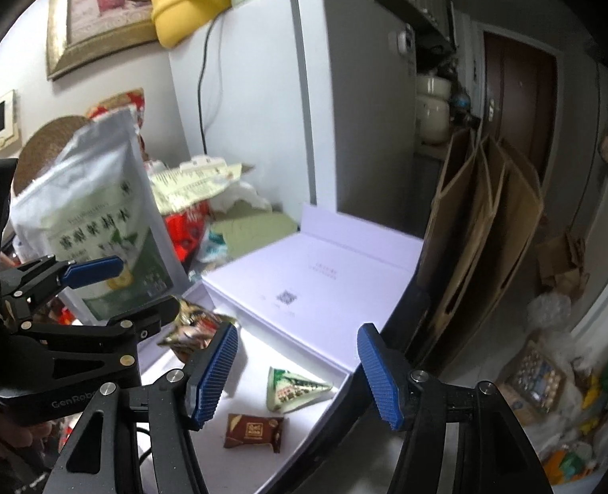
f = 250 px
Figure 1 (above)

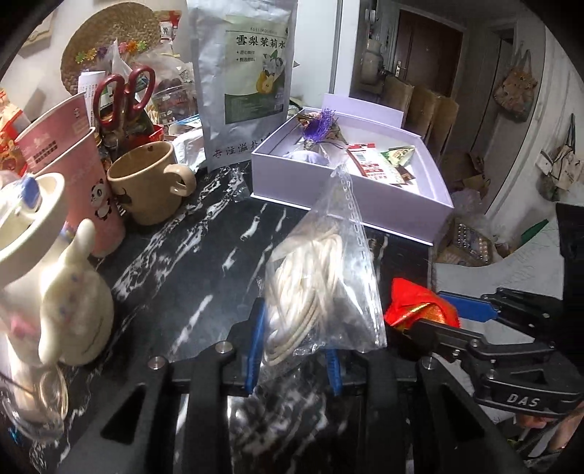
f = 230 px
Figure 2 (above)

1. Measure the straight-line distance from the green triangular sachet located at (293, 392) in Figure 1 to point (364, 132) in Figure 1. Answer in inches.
16.1 inches.
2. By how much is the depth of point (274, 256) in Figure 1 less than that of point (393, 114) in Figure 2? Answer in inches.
4.1 inches.
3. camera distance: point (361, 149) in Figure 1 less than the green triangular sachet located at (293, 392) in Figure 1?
No.
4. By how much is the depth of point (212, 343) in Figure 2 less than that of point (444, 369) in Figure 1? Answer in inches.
17.3 inches.
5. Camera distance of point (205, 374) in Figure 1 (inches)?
2.9 inches.
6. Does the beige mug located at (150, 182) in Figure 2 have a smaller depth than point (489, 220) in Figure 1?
Yes.
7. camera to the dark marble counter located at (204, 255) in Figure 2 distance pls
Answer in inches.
8.0 inches.
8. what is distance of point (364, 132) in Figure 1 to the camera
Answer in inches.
15.6 inches.
